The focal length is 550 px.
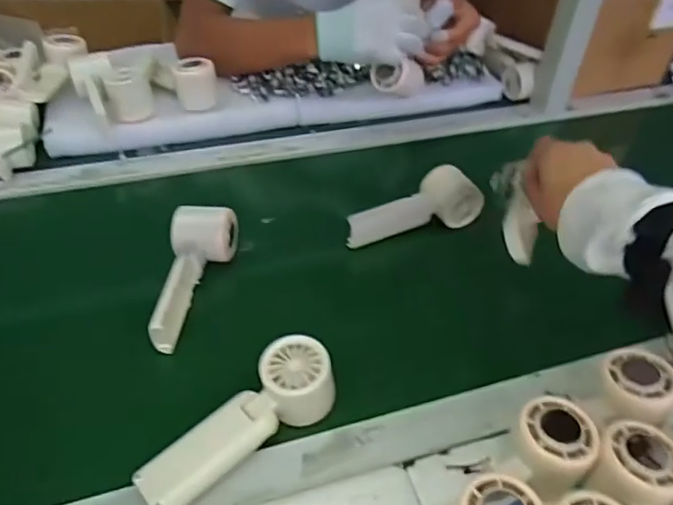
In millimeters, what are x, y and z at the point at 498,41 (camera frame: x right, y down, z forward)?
(254, -331, 868)

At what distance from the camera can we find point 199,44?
0.83 meters

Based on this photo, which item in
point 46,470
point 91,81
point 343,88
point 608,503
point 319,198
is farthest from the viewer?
point 319,198

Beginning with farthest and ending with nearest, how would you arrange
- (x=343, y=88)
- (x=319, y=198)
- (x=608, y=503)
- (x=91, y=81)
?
(x=319, y=198) → (x=343, y=88) → (x=91, y=81) → (x=608, y=503)

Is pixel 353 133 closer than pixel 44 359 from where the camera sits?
No

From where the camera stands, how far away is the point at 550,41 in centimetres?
78.1

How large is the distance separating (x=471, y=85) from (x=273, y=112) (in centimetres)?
30.6

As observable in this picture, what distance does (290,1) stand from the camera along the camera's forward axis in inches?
35.54

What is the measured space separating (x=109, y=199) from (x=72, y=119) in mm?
120

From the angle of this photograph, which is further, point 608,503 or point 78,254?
point 78,254

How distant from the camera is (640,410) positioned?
0.41 meters

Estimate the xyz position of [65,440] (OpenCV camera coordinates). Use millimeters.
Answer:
(-326, 226, 667)

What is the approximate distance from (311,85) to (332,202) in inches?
8.34

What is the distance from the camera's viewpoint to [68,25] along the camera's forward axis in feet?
4.38

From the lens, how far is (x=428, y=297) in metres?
0.64

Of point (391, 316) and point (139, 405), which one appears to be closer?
point (391, 316)

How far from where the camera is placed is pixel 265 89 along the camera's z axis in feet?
2.56

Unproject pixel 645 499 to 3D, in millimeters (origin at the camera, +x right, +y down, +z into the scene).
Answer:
(202, 161, 362)

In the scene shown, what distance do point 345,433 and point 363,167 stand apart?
53.4cm

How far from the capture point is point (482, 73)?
2.784 feet

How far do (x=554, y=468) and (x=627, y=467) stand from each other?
4.6 centimetres

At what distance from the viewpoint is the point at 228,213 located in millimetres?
570

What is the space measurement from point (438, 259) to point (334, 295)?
0.13 meters
